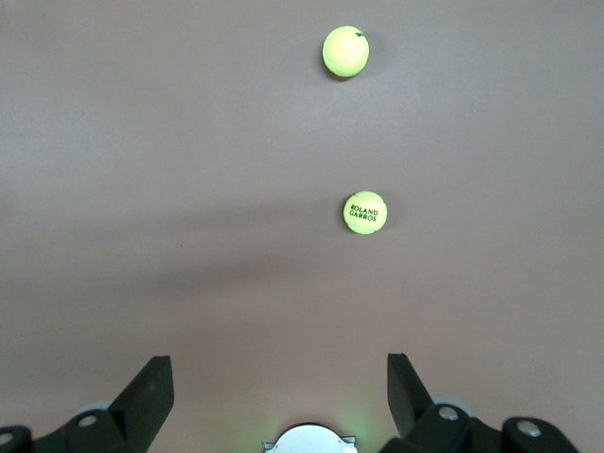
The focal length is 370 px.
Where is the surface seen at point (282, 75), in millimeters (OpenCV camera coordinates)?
(-34, -239, 573)

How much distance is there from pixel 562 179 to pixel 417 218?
0.805ft

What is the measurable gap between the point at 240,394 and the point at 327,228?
14.56 inches

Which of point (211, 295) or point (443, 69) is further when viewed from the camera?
point (211, 295)

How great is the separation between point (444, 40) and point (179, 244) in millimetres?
545

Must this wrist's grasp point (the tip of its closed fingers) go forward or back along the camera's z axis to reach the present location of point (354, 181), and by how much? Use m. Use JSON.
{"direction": "forward", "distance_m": 0.446}

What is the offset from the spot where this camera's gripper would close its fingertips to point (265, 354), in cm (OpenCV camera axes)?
(-6.2, 17.8, 52.2)

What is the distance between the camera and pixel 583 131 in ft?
1.915

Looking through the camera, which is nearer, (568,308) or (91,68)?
(91,68)

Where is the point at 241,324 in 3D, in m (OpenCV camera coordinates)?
(-0.116, 0.177, 0.672)

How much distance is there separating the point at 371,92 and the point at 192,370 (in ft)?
1.953

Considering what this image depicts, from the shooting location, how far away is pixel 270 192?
61.6cm

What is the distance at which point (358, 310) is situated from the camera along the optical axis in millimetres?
662

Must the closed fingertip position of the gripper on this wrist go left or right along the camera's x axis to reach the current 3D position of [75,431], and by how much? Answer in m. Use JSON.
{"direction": "left", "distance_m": 0.052}

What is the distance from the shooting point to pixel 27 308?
2.200ft

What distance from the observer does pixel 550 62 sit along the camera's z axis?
0.561m

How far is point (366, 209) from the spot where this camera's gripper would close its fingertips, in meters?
0.422

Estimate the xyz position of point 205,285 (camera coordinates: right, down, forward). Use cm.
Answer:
(-17.8, 10.3, 65.5)

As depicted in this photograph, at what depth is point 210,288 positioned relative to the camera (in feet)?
2.155

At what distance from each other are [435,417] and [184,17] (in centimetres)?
62.9

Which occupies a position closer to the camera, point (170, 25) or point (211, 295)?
point (170, 25)

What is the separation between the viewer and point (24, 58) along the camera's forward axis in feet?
1.878

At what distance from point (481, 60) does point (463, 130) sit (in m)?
0.107

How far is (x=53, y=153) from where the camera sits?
60.6 centimetres

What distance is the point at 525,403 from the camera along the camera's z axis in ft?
2.301
